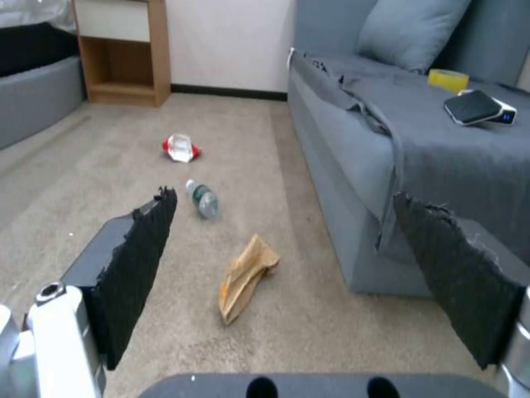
[request] The length of the tan paper scrap at [243, 276] is what?
[reply] Approx. 180 mm
[request] Which is nearer to us in this shot, the crumpled red-white wrapper at [180, 148] or the tan paper scrap at [243, 276]?
[reply] The tan paper scrap
[request] Tell me the distance from the camera to the green label at [202, 199].
[reply] Approx. 802 mm
